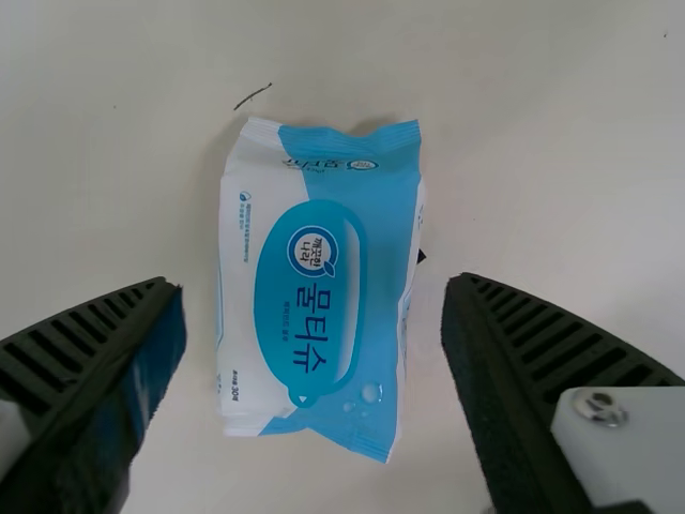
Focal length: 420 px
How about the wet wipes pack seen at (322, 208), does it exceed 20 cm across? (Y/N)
N

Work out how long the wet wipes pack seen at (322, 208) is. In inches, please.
5.2 in

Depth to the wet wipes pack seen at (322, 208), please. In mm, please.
160 mm

